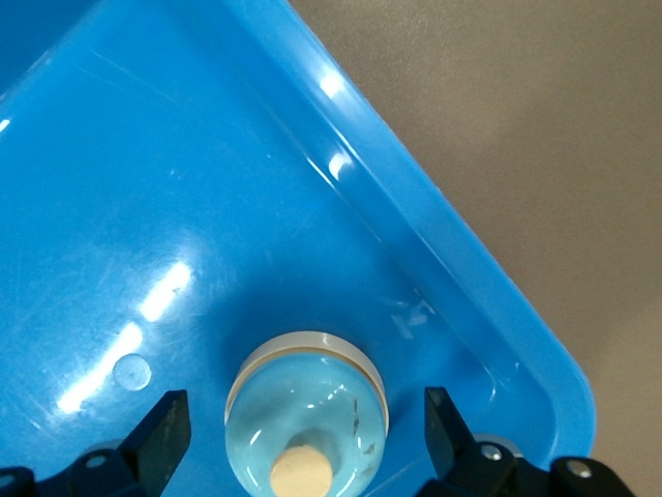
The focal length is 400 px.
Distance from the fingertips to the blue bell at column 306, row 412: 2.7 centimeters.
